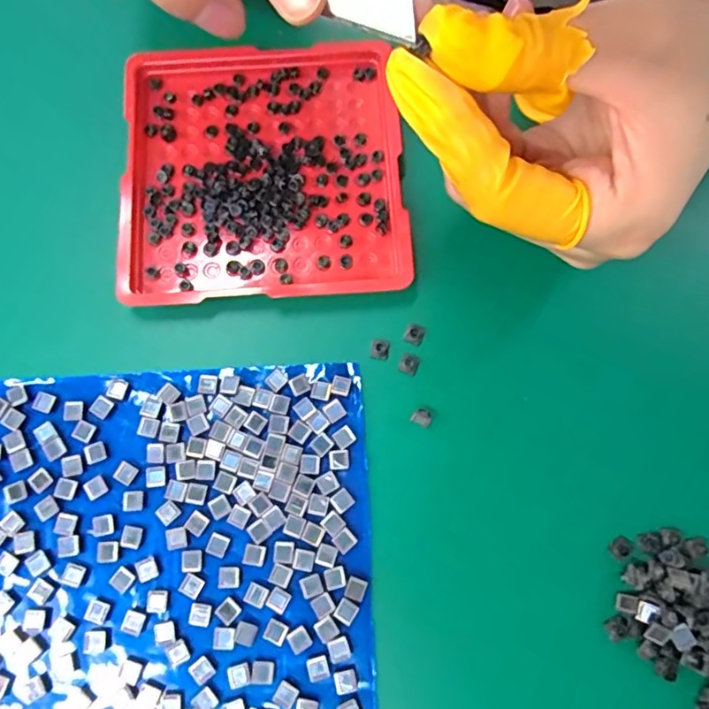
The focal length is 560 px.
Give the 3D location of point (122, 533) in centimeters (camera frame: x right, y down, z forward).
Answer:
(-7.3, 5.6, 17.6)

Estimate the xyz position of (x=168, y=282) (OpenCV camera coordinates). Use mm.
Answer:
(-65, -25, 196)

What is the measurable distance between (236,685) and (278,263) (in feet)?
0.441

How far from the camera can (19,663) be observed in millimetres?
167

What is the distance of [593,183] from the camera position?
0.489ft

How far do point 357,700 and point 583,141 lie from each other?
0.188 meters

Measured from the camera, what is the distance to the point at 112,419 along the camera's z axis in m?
0.185

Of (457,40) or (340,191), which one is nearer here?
(457,40)

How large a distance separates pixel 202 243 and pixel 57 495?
9.6cm

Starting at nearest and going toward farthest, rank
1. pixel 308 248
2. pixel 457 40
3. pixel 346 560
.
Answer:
pixel 457 40
pixel 346 560
pixel 308 248

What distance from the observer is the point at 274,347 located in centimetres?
19.1

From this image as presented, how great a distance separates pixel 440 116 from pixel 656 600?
153 mm

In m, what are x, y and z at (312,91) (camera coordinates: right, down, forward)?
(-0.016, -0.101, 0.216)

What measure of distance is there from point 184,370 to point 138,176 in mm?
74

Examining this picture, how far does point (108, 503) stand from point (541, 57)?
0.583 feet

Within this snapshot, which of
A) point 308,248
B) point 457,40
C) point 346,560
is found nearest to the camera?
point 457,40

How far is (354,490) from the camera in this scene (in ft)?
0.587

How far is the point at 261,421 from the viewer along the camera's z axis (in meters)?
0.184

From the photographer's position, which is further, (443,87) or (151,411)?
(151,411)

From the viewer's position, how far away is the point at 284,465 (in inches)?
7.11

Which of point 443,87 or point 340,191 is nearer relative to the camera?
point 443,87

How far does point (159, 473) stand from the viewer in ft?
0.590

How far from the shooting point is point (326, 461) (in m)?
0.181
